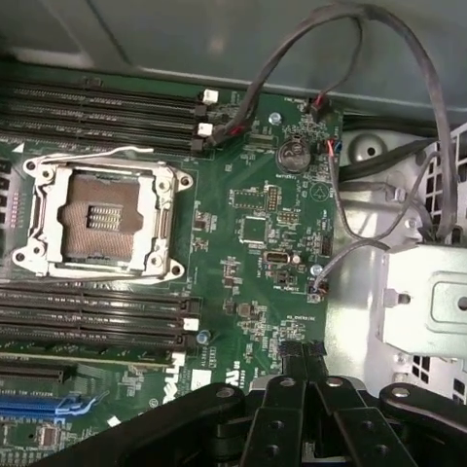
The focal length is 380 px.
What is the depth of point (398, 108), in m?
0.255
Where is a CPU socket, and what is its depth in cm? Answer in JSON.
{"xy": [103, 209], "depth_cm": 23.4}
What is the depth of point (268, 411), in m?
0.089
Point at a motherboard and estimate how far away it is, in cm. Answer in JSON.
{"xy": [148, 258], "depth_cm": 23.3}
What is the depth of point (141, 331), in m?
0.230
